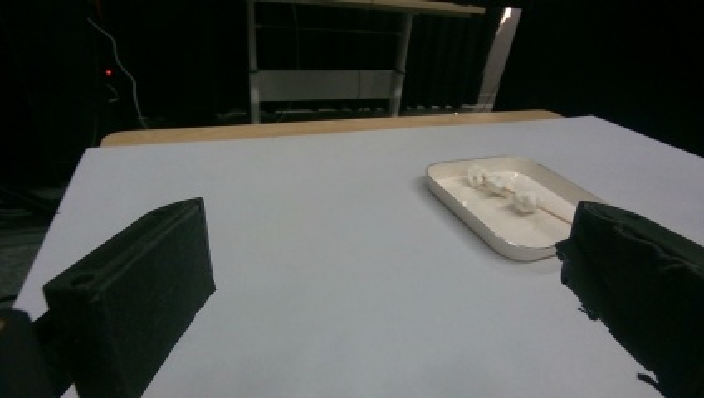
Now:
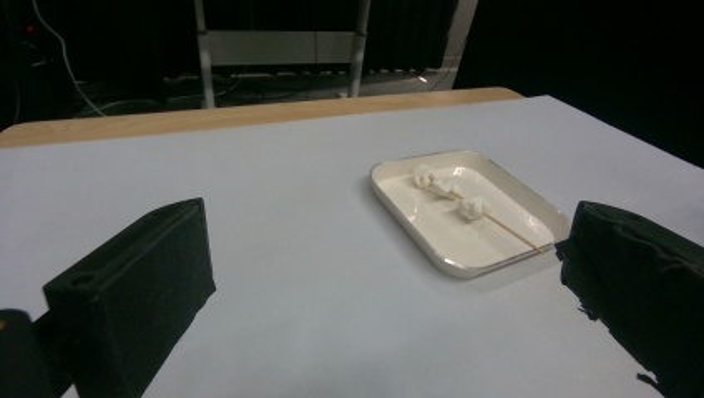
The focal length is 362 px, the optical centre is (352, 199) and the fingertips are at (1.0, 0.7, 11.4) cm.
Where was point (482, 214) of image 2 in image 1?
[536, 207]
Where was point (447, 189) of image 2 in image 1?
[500, 186]
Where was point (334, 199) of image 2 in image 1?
[393, 194]
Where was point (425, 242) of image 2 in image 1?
[486, 228]
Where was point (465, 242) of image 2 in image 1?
[522, 231]
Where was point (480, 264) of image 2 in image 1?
[542, 245]
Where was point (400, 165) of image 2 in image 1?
[454, 166]
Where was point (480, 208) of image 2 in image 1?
[535, 200]
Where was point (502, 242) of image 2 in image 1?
[558, 232]
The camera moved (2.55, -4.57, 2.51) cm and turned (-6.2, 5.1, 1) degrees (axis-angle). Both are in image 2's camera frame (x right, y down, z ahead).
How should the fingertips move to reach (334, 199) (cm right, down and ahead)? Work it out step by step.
Same point in image 1: (393, 194)
Lens distortion: small
With the camera's turn undone = (393, 194) rotated by (6.2, -5.1, -1) degrees = (360, 154)
Disparity in y = 154 - 199 = -45 px
Pixels from centre = 154 - 199 = -45 px
Depth = (focal length * move down - pixels from centre * move ahead) / disparity = (362 * (-4.57) - (-45) * 2.51) / (-45) = (-1654.34 - (-112.95)) / (-45) = -1541.39 / (-45) = 34.3 cm
Right of the camera = (x - centre x) * depth / focal length = (334 - 352) * 34.3 / 362 = -1.7 cm
Down from the camera = (y - centre y) * depth / focal length = (199 - 199) * 34.3 / 362 = 0.0 cm
Offset = (right, down, depth) - fingertips = (-1.7, 0.0, 34.3) - (1.0, 0.7, 11.4) = (-2.7, -0.7, 22.9) cm
Between the fingers? no
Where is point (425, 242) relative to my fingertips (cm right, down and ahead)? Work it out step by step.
Same point in image 1: (486, 228)
Lens distortion: small
With the camera's turn undone = (486, 228) rotated by (6.2, -5.1, -1) degrees = (450, 186)
Disparity in y = 186 - 242 = -56 px
Pixels from centre = 186 - 199 = -13 px
Depth = (focal length * move down - pixels from centre * move ahead) / disparity = (362 * (-4.57) - (-13) * 2.51) / (-56) = (-1654.34 - (-32.63)) / (-56) = -1621.71 / (-56) = 29.0 cm
Right of the camera = (x - centre x) * depth / focal length = (425 - 352) * 29.0 / 362 = 5.8 cm
Down from the camera = (y - centre y) * depth / focal length = (242 - 199) * 29.0 / 362 = 3.4 cm
Offset = (right, down, depth) - fingertips = (5.8, 3.4, 29.0) - (1.0, 0.7, 11.4) = (4.8, 2.7, 17.6) cm
Between the fingers? no
